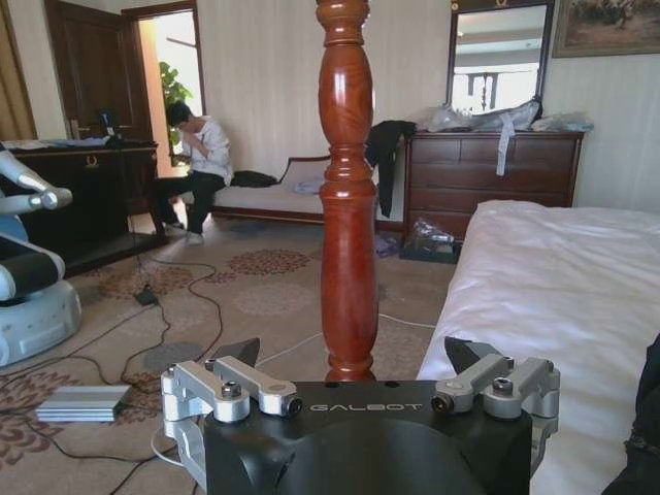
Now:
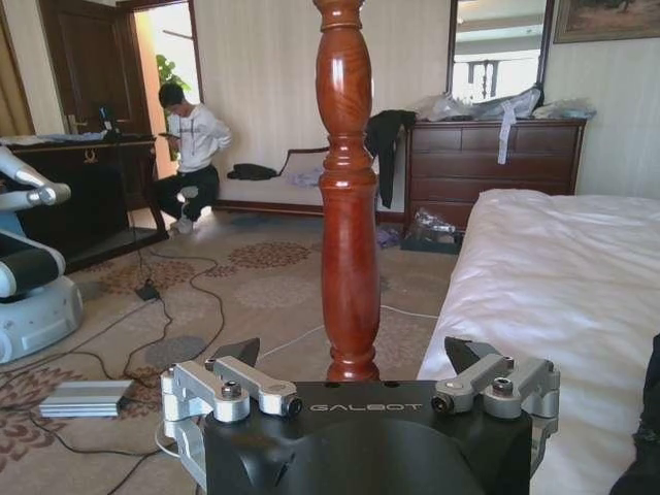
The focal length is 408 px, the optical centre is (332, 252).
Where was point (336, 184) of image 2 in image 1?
[337, 194]
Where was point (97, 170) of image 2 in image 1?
[98, 175]
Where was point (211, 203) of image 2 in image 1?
[211, 209]
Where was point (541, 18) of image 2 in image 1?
[540, 32]
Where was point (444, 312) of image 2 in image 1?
[442, 322]
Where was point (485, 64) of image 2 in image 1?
[484, 76]
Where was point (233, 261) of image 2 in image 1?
[232, 268]
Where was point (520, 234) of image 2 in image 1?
[517, 245]
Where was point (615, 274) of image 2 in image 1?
[609, 286]
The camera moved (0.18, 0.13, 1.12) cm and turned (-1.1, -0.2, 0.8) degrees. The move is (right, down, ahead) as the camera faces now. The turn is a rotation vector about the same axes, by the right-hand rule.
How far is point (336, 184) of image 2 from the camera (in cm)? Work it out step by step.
Match in image 1: (337, 194)
Lens distortion: small
With the camera's turn undone = (337, 194) rotated by (1.1, 0.2, -0.8) degrees = (338, 186)
Disparity in x = 338 - 336 = 2 px, too small to triangulate
Depth by eye ≈ 59.1 cm
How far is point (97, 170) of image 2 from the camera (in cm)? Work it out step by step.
Match in image 1: (98, 175)
Lens distortion: small
With the camera's turn undone = (98, 175) rotated by (1.1, 0.2, -0.8) degrees = (98, 170)
Disparity in x = 98 - 97 = 1 px, too small to triangulate
Depth by eye ≈ 275.9 cm
